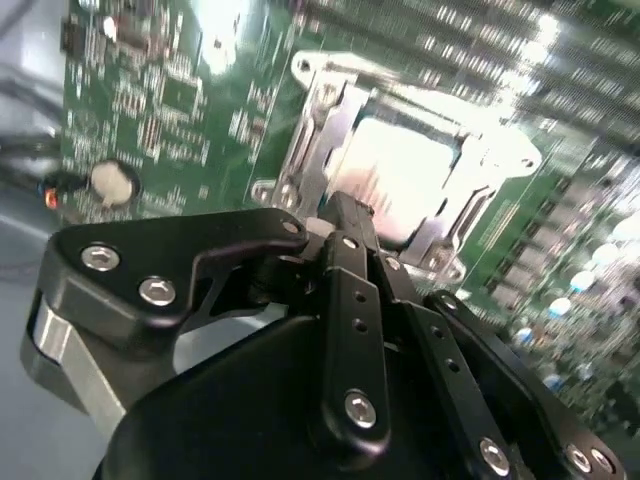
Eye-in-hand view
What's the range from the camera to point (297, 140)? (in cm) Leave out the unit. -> 16.2
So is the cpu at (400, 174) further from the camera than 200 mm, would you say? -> no
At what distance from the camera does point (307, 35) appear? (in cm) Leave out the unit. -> 14.9
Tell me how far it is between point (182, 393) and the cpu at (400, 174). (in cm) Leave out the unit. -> 12.2
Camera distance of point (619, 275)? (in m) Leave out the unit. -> 0.171
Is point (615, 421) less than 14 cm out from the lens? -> no
